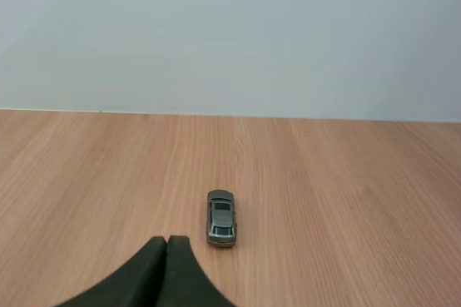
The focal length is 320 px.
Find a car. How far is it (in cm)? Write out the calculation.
Pixel: (221, 228)
Edge pixels: (207, 218), (235, 218)
Size in the image = 235 - 207 = 28 px
Real size: about 2.4 cm
Distance = focal length * real size / size in the image = 320 * 2.4 / 28 = 27.4 cm
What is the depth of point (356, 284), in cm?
25.4
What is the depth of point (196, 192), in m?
0.342
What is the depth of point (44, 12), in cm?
41.5
